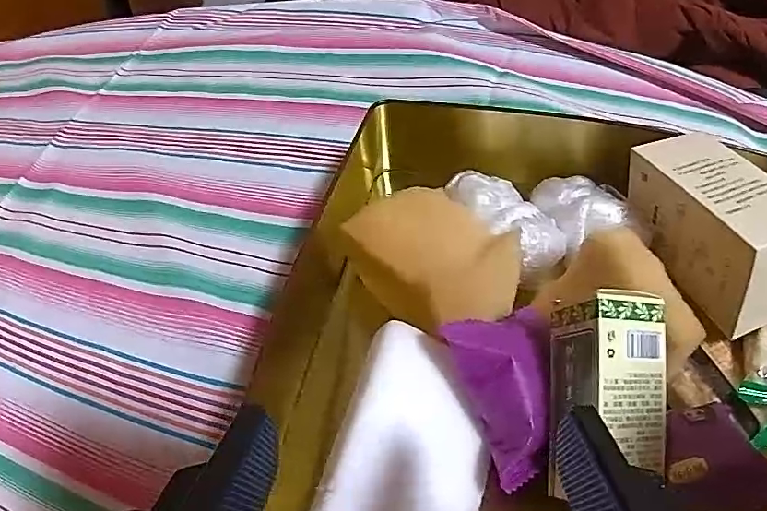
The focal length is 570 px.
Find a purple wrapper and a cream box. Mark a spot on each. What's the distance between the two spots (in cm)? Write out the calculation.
Purple wrapper: pixel (508, 380), depth: about 19.0 cm
Cream box: pixel (725, 232), depth: about 21.0 cm
Offset across the image: about 11.0 cm
Depth offset = 21.0 - 19.0 = 2.0 cm
Straight-line distance = sqrt(offset across the image^2 + depth offset^2) = sqrt(11.0^2 + 2.0^2) = 11.2 cm
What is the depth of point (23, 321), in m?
0.277
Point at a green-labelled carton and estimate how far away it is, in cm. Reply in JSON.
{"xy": [628, 375], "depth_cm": 17.2}
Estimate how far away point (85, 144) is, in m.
0.382
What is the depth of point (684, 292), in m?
0.250
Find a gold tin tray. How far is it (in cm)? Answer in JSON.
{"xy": [430, 126], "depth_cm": 30.9}
